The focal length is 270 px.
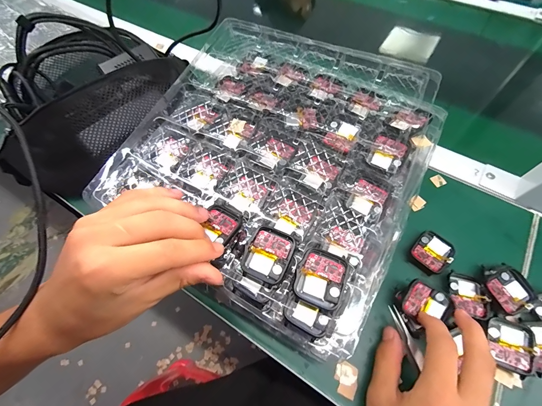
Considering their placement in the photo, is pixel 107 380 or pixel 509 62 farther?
pixel 107 380

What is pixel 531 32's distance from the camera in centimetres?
56.1

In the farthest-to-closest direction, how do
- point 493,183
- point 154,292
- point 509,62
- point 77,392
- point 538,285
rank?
1. point 77,392
2. point 509,62
3. point 493,183
4. point 538,285
5. point 154,292

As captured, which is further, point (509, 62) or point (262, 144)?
point (509, 62)

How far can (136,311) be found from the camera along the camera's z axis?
193 millimetres

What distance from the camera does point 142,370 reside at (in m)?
0.893

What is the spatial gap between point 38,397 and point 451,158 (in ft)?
4.139

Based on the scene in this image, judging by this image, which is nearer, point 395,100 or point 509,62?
point 395,100

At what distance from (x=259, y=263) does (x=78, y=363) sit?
1.013 meters

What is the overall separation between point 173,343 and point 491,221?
98.4cm

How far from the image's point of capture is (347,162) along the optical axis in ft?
0.883

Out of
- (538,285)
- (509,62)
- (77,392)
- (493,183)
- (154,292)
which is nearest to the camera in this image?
(154,292)

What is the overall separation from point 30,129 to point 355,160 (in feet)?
1.231

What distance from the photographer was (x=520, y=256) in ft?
1.008

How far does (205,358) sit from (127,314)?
33.07 inches

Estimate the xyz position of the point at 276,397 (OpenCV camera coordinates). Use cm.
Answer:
(0.6, 24.7, 34.7)

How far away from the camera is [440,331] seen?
23.3 cm

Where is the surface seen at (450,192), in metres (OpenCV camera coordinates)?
(0.227, -0.014, 0.352)

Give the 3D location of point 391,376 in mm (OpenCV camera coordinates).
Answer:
(102, 148, 236)

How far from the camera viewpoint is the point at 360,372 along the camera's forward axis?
0.264 metres

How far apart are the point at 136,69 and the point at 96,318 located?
11.31 inches

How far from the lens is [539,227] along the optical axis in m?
0.329

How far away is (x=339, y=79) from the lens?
1.037 ft
